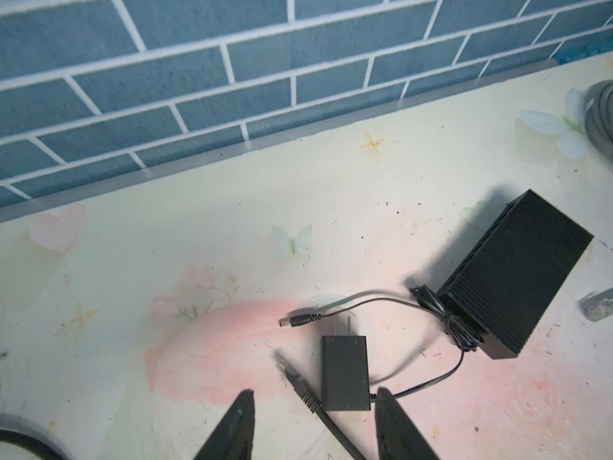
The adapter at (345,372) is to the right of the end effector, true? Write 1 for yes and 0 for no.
1
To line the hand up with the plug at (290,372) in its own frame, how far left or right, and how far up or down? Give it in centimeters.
left 1.5 cm; down 8.9 cm
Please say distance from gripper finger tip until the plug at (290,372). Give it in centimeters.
12.5 cm
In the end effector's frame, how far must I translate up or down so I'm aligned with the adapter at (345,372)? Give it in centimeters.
down 7.0 cm
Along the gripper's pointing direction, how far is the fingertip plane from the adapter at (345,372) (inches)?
2.7 in
